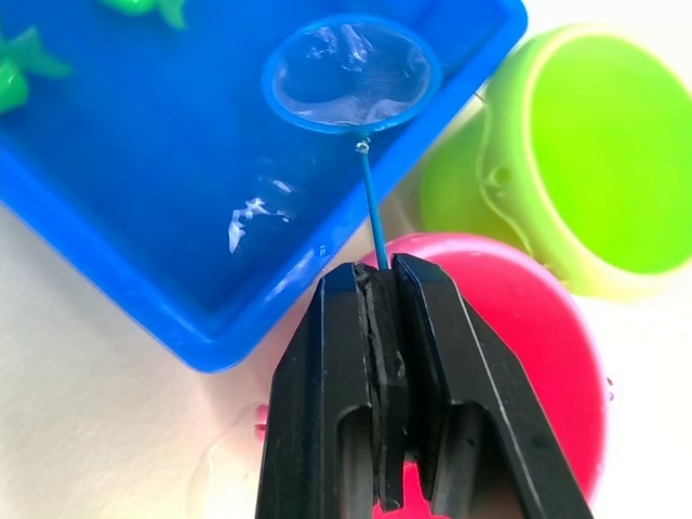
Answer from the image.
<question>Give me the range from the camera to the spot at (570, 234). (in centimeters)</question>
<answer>15.7cm or so.</answer>
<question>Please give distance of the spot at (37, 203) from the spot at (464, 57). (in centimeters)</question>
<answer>Looks like 17.2cm.</answer>
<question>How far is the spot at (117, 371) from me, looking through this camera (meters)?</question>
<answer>Around 0.181m.</answer>
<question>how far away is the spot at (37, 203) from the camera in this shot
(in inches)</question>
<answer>It's about 4.6in away.</answer>
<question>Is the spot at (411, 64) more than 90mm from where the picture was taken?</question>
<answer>Yep.</answer>
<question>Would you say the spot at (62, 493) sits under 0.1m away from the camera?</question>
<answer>Nope.</answer>
